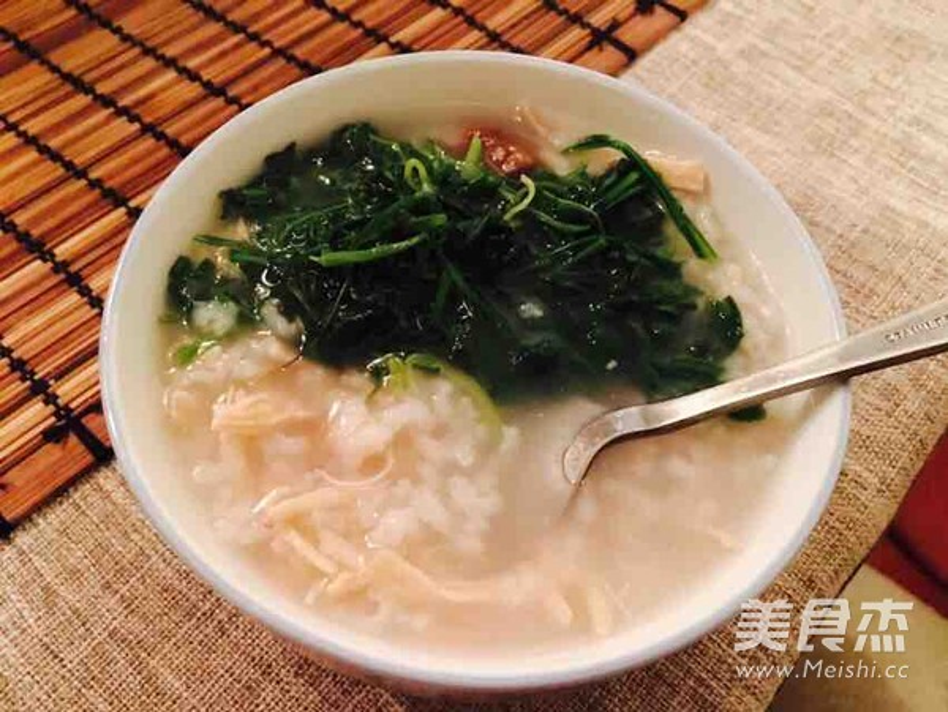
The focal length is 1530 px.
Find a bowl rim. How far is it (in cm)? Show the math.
Pixel: (397, 663)
Opposite edges: (106, 398), (846, 436)
Size in pixels = sqrt((846 - 106)^2 + (436 - 398)^2) = 741 px
Physical size ≈ 13.8 cm
Distance = focal length * physical size / size in pixels = 1530 * 13.8 / 741 = 28.5 cm
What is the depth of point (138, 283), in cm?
33.1
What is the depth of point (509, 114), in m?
0.387
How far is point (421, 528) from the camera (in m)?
0.324
